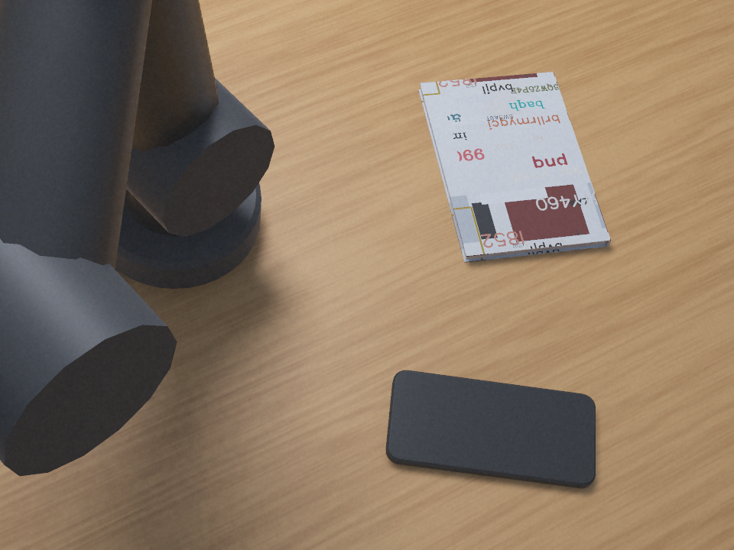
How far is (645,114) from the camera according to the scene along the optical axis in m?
1.049

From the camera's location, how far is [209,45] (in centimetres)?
104.1

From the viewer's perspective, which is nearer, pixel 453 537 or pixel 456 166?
pixel 453 537

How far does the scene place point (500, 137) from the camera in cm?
100.8

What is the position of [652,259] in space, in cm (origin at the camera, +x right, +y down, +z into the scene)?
(22.8, -1.3, 97.1)

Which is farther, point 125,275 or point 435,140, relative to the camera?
point 435,140

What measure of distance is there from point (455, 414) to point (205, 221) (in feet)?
0.741

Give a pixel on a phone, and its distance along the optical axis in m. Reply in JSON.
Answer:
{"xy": [492, 429], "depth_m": 0.870}

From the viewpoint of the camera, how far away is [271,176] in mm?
976

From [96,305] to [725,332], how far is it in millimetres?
561

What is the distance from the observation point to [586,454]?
0.867m

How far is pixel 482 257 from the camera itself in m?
0.954

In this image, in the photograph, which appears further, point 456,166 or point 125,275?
point 456,166

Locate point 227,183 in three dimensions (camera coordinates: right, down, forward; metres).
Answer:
(-0.097, -0.064, 0.846)

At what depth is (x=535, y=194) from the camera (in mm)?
981

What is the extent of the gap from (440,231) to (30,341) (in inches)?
18.94

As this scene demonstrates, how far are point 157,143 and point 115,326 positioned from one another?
272 mm

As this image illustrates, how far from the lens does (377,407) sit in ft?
2.886
